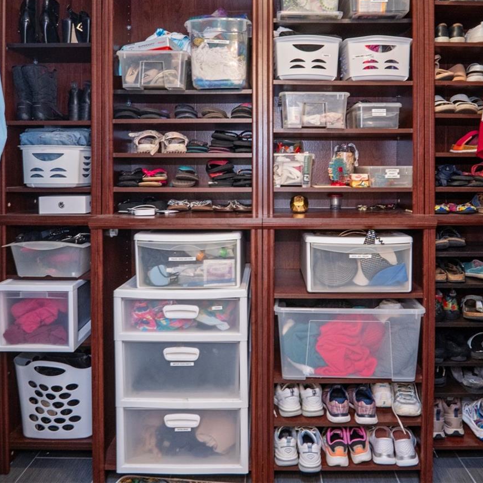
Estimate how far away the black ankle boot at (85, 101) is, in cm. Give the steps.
Opposite edges: (86, 81), (85, 120)
Physical span across the view ≈ 17.8 cm
Span in the image = √((86 - 85)² + (120 - 81)²) = 39 px
Focal length ≈ 480 px
Distance = focal length × physical span / span in the image = 480 × 17.8 / 39 = 219.1 cm
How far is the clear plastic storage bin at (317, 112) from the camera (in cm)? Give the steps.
Opposite edges: (281, 108), (346, 108)
Physical span across the view ≈ 29.5 cm
Span in the image = 346 - 281 = 65 px
Distance = focal length × physical span / span in the image = 480 × 29.5 / 65 = 217.8 cm
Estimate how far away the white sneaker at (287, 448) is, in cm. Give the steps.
Opposite edges: (284, 426), (287, 466)
Physical span across the view ≈ 17.8 cm
Span in the image = √((287 - 284)² + (466 - 426)²) = 40 px
Distance = focal length × physical span / span in the image = 480 × 17.8 / 40 = 213.6 cm
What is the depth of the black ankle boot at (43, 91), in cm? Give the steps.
Opposite edges: (38, 63), (44, 120)
Physical span across the view ≈ 25.7 cm
Span in the image = √((44 - 38)² + (120 - 63)²) = 57 px
Distance = focal length × physical span / span in the image = 480 × 25.7 / 57 = 216.4 cm
